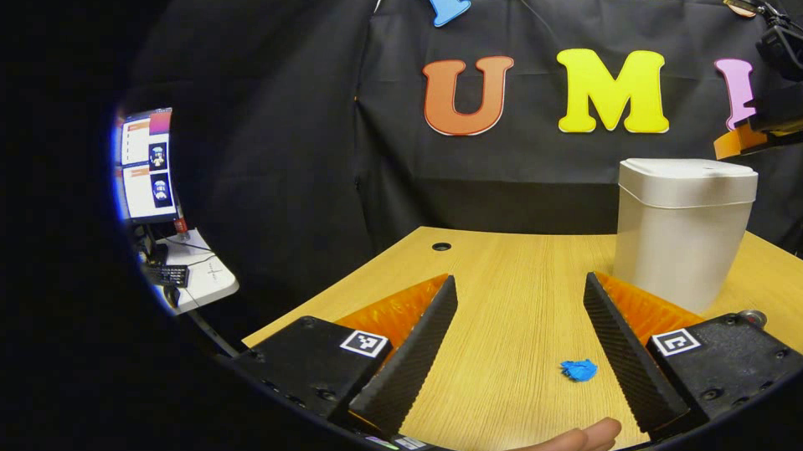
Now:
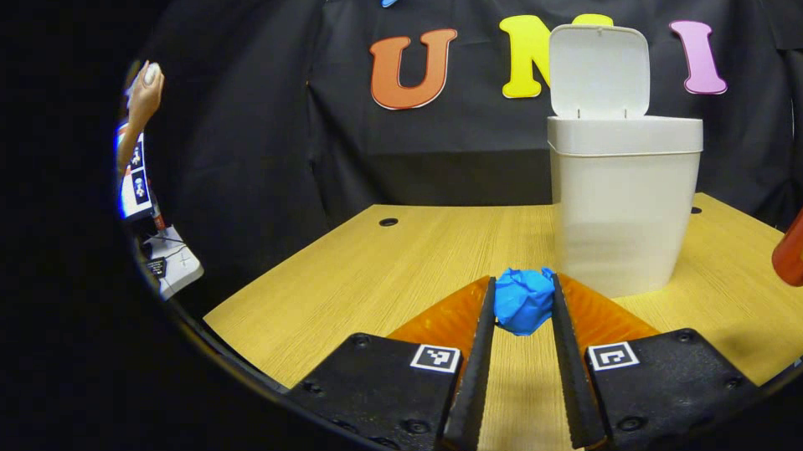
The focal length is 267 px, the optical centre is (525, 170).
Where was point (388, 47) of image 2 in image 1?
[443, 70]
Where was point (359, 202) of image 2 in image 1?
[405, 224]
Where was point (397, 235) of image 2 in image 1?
[452, 260]
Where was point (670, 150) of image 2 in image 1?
[731, 201]
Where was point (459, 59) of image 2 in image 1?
[515, 89]
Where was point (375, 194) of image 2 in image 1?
[422, 217]
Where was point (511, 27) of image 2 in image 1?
[568, 60]
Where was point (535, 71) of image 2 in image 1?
[591, 107]
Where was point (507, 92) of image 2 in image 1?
[562, 126]
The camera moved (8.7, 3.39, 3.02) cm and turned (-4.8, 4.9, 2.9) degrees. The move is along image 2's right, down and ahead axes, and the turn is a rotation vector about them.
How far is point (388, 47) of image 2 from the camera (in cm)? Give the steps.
Match in image 1: (443, 70)
Lens distortion: too large to triangulate
Depth by eye ~ 68.1 cm
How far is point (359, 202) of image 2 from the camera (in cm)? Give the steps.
Match in image 1: (405, 224)
Lens distortion: too large to triangulate
Depth by eye ~ 76.0 cm
